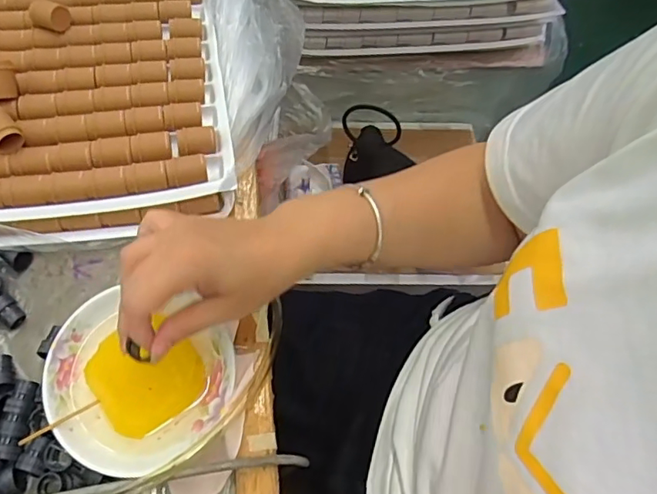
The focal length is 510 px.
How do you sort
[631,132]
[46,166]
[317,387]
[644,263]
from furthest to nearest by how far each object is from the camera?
[317,387] > [46,166] > [631,132] > [644,263]

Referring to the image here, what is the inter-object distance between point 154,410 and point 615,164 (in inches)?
12.45

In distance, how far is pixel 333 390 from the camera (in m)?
0.501

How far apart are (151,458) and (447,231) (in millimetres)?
259

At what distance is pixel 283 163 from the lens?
715 mm

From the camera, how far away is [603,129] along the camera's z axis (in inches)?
10.33

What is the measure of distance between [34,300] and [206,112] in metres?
0.223

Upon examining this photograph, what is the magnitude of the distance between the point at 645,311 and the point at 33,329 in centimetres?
39.8

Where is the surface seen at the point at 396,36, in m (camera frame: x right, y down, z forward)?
(0.102, -0.338, 0.818)

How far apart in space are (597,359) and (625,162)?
0.273ft

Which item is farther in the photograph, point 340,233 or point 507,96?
point 507,96

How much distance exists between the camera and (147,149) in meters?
0.422

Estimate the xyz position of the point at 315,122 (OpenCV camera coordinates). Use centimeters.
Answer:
(-2.8, -21.2, 85.3)

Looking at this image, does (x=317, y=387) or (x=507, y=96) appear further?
(x=507, y=96)

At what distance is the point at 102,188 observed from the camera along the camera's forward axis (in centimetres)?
40.3

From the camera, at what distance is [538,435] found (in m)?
0.243

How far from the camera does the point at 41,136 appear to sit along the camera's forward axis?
410mm

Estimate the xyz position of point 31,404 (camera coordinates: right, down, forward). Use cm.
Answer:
(-21.5, 11.3, 35.3)

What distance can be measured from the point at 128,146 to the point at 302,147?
34.5cm

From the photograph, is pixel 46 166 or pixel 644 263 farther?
pixel 46 166

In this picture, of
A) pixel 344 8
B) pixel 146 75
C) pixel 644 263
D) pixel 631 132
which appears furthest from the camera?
pixel 344 8

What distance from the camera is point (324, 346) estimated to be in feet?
1.680

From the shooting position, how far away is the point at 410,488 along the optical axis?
0.368 metres
